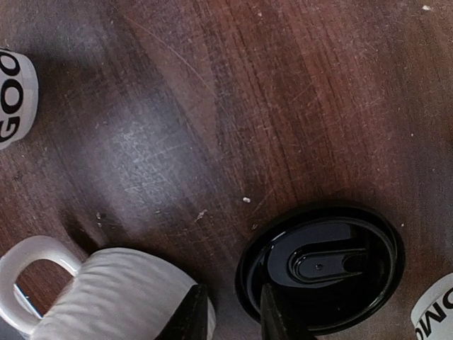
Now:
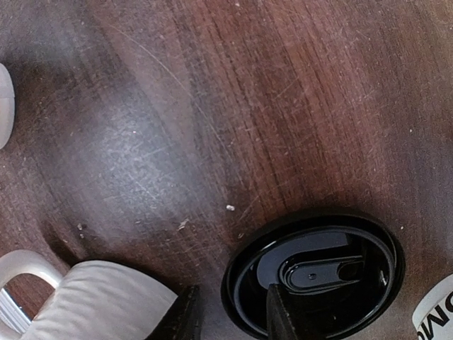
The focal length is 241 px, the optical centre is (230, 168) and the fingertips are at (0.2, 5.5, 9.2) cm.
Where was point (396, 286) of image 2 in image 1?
[396, 279]
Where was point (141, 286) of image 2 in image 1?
[163, 272]
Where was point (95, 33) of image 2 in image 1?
[125, 32]
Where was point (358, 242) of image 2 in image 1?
[362, 235]
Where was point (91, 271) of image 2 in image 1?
[114, 257]
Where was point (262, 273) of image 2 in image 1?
[273, 263]
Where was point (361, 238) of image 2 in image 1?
[365, 229]
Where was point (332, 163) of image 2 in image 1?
[340, 162]
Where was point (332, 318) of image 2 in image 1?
[336, 309]
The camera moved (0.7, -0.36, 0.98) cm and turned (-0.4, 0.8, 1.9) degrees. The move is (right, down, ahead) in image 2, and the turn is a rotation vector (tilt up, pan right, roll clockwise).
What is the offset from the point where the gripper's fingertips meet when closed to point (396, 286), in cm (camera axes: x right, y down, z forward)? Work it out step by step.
In image 1: (396, 279)
Lens distortion: too large to triangulate
Depth by eye ≈ 8.9 cm
Right of the camera ≈ 8.3 cm
Down from the camera ≈ 5.9 cm
Offset = (right, down, depth) - fingertips = (8.3, 5.9, 8.9) - (0.2, 5.5, 9.2) = (8.1, 0.4, -0.3) cm
Would closing now pinch that exact spot? no
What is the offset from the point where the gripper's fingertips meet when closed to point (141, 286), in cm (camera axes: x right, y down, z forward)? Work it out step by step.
In image 1: (163, 272)
Lens distortion: too large to triangulate
Depth by eye ≈ 10.8 cm
Right of the camera ≈ -4.5 cm
Down from the camera ≈ 6.1 cm
Offset = (right, down, depth) - fingertips = (-4.5, 6.1, 10.8) - (0.2, 5.5, 9.2) = (-4.7, 0.6, 1.6) cm
Would closing now pinch that exact spot? maybe
